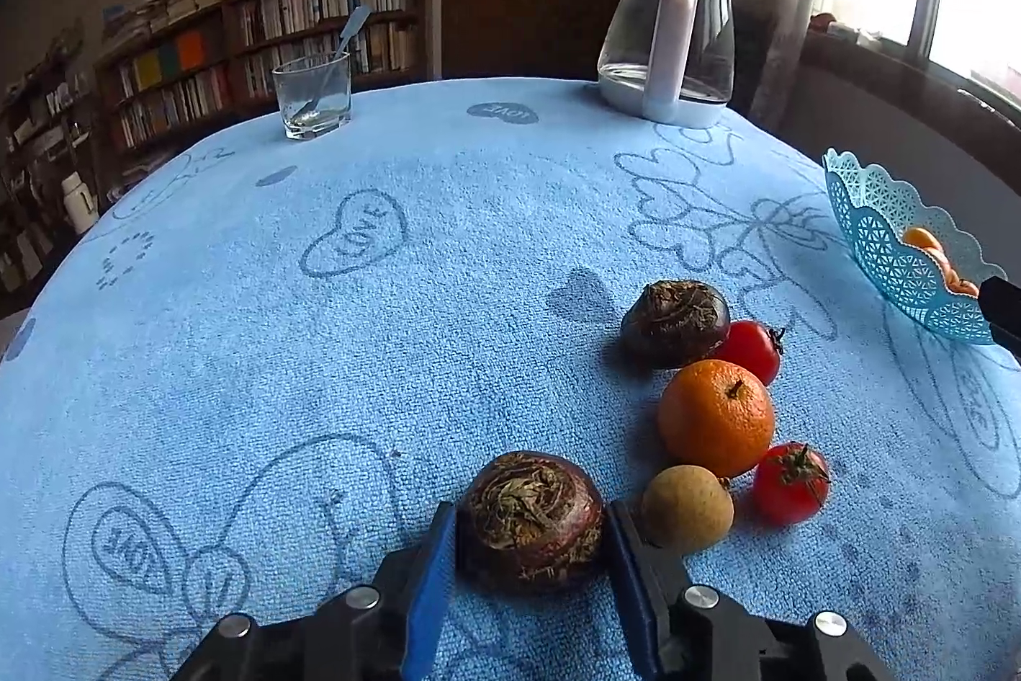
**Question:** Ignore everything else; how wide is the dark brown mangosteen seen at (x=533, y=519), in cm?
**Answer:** Maybe 3.6 centimeters.

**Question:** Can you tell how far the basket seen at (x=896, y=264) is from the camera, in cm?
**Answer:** Depth: 18.4 centimeters.

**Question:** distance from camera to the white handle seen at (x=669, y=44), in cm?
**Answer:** About 27.8 centimeters from the camera.

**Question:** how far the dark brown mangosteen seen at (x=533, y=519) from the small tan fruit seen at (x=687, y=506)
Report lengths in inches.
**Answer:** Looks like 1.7 inches.

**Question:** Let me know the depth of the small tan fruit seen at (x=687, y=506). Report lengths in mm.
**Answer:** I'd say 113 millimeters.

